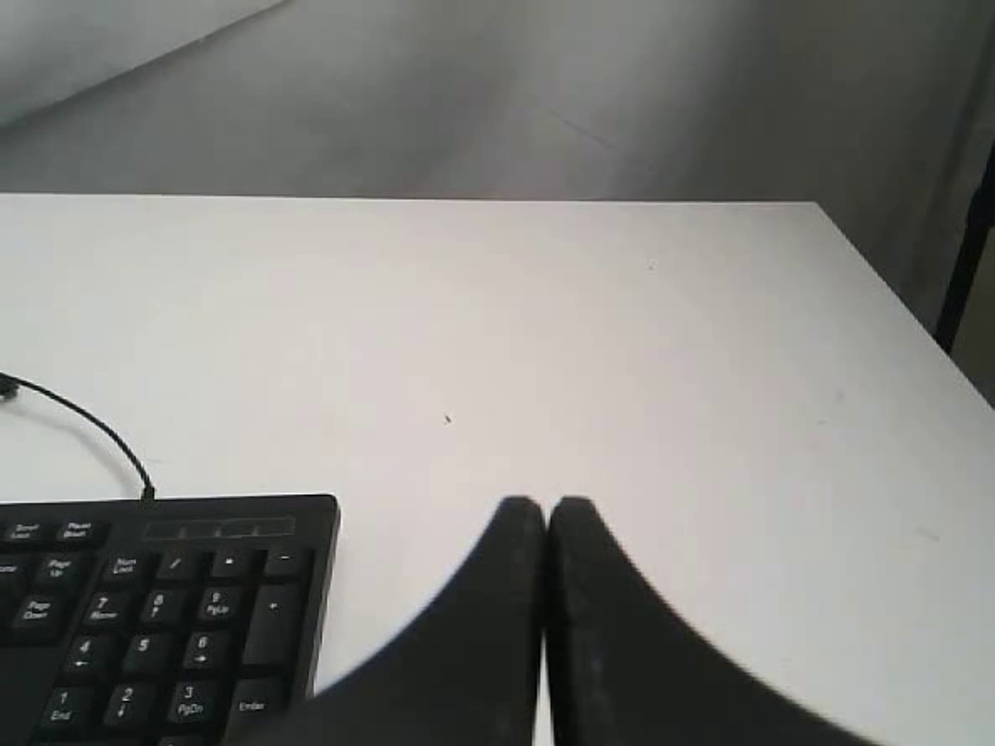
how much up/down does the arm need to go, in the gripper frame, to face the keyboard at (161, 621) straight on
Down: 11.1 cm
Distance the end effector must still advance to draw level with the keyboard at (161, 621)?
14.3 cm
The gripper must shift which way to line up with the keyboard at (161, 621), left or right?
Left
